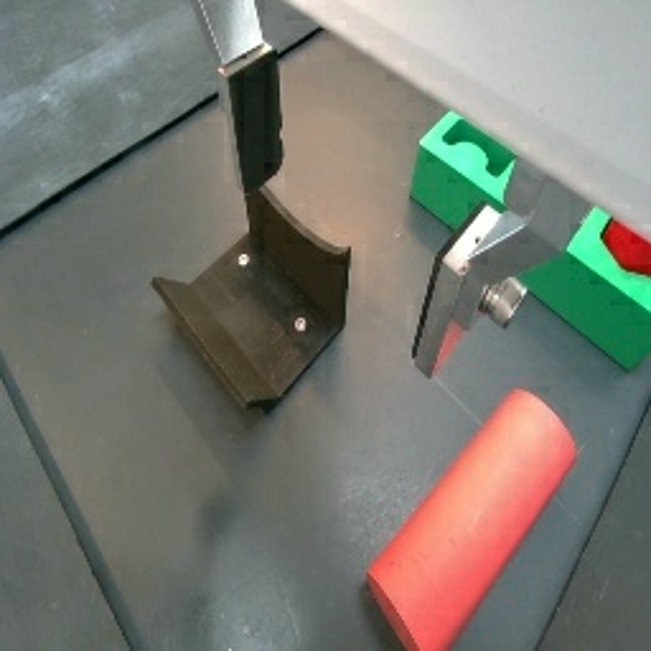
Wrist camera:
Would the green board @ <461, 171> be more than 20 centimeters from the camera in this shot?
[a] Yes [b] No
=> [a]
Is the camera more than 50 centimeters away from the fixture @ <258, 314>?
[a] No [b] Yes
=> [a]
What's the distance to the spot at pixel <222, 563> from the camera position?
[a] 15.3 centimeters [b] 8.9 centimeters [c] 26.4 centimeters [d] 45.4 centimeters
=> [c]
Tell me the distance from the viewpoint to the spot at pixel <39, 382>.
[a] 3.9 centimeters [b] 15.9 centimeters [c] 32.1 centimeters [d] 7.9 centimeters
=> [c]
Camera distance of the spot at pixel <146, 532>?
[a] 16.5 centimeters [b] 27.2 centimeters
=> [b]
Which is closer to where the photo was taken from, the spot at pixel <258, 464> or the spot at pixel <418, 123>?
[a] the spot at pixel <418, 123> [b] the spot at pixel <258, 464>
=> [b]
